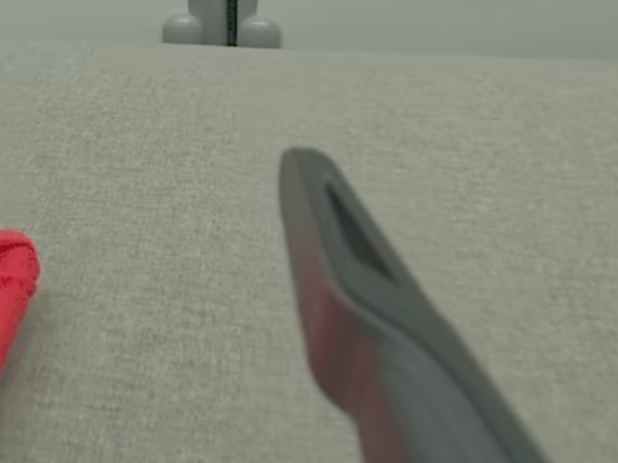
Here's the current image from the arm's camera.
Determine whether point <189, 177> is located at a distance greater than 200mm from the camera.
Yes.

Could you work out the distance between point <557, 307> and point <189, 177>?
Straight line: 138mm.

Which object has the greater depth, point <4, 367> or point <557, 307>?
My answer is point <557, 307>.

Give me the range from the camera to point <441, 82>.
It's 403mm away.

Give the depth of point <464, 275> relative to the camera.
289mm or so.

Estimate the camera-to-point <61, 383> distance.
Somewhere near 238mm.

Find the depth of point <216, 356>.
About 251mm from the camera.

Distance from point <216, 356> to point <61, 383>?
I get 48mm.

